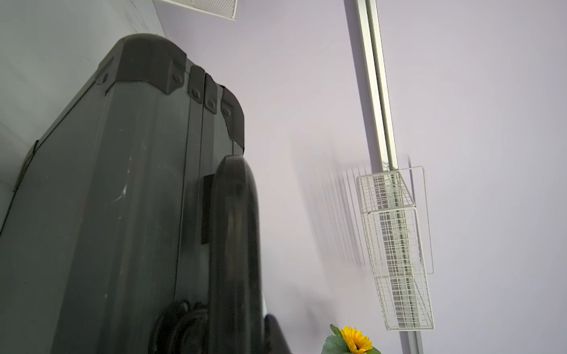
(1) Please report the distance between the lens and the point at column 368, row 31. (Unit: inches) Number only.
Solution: 22.0
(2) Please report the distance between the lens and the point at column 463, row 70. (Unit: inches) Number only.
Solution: 22.6
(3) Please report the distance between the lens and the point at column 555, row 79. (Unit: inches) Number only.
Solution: 22.3
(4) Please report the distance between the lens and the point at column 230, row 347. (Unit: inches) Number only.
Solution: 2.3
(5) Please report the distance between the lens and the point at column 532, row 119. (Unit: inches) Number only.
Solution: 23.3
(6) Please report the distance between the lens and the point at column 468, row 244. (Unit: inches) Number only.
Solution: 27.2
